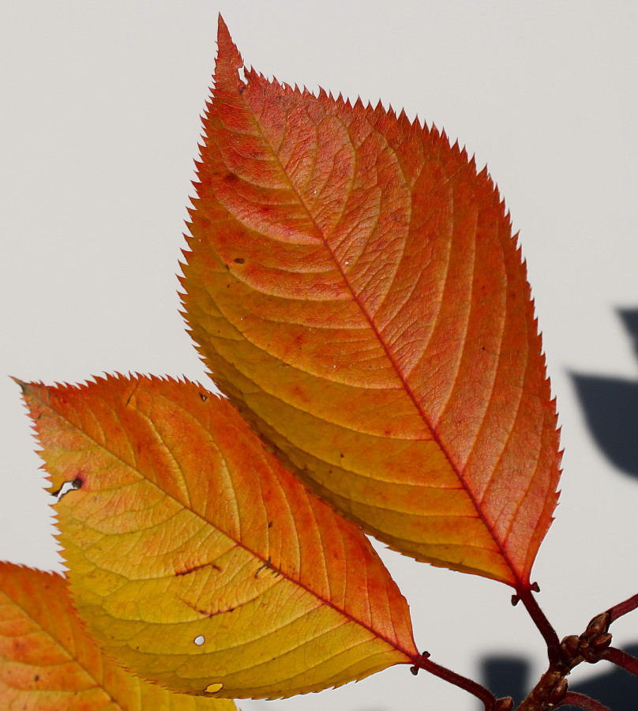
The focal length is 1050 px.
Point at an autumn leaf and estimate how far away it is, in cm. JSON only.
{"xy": [373, 319], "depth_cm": 16.5}
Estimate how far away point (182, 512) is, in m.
0.168
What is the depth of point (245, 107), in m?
0.158
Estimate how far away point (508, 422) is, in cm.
17.2
